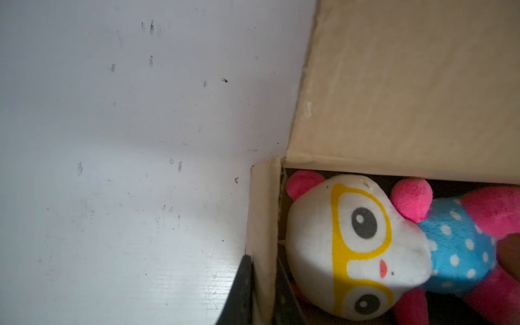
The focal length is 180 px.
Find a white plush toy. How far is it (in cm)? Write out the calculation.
Location: (358, 252)
Opposite edges: (285, 244), (428, 247)
Size in the image = √((428 − 285)² + (247 − 244)²) = 143 px
Real size ≈ 11.4 cm
Depth = focal length × real size ÷ size in the image = 180 × 11.4 ÷ 143 = 14.3 cm
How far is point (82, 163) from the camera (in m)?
0.191
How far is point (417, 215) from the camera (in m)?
0.158
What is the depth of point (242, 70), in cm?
22.9
